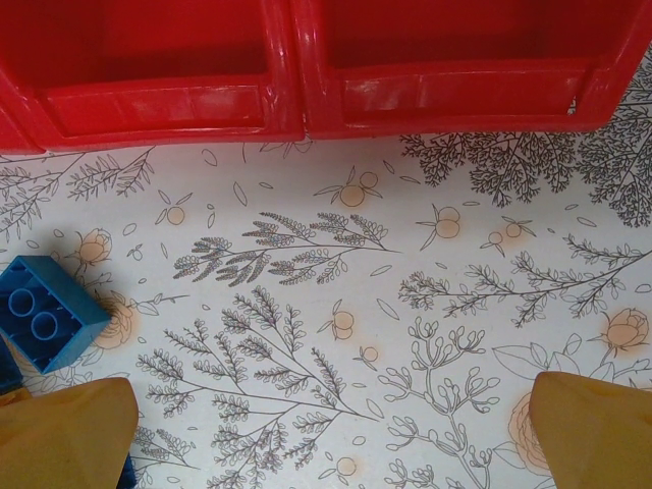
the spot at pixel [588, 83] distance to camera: 5.7 in
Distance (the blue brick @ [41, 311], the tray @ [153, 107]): 4.4 in
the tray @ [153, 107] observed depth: 6.4 in
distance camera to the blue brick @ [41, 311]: 7.3 in
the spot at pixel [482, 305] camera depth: 7.3 in
